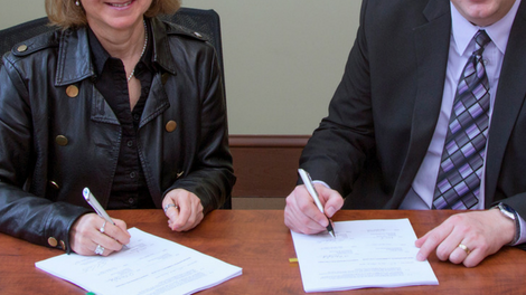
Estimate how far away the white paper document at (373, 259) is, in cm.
126.9
